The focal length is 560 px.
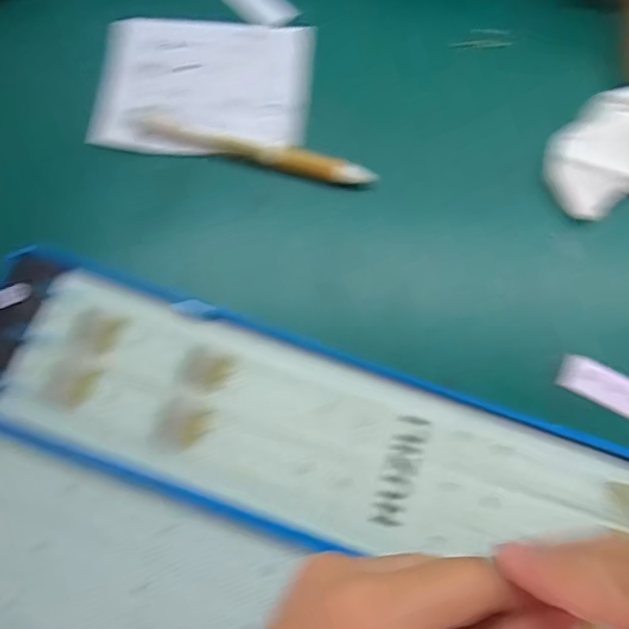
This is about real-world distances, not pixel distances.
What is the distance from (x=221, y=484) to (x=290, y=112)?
21.2 centimetres

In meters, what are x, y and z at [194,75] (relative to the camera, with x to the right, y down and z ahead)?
(-0.072, -0.144, 0.343)

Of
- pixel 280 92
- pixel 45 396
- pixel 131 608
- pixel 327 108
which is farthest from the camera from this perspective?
pixel 327 108

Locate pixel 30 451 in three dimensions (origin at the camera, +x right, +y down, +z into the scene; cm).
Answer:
(-13.3, 6.5, 26.6)

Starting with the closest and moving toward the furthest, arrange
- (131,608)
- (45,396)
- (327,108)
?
(131,608)
(45,396)
(327,108)

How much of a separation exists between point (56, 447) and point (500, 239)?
0.40m

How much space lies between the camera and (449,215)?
0.51 m

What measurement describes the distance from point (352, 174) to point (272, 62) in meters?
0.09

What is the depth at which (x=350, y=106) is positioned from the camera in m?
0.47

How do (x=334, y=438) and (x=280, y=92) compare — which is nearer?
(x=334, y=438)

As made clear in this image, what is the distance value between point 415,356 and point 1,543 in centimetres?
37.1

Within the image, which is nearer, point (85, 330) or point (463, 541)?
point (463, 541)

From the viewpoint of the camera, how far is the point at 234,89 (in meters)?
0.34

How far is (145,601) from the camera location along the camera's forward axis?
0.813 ft

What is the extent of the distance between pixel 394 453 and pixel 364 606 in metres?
0.12

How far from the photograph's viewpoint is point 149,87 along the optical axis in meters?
0.34

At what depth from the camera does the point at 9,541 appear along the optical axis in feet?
0.83

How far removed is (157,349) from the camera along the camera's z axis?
0.28 meters

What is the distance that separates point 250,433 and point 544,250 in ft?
1.11

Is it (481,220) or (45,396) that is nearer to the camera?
(45,396)

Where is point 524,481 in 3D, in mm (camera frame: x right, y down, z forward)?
(100, 80, 260)

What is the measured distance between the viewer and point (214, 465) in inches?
10.39

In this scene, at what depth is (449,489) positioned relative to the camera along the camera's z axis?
0.852ft
